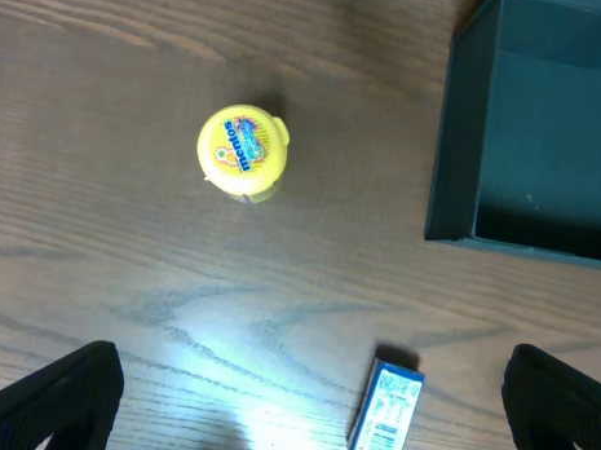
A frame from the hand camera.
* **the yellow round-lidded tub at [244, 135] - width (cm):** 5.6
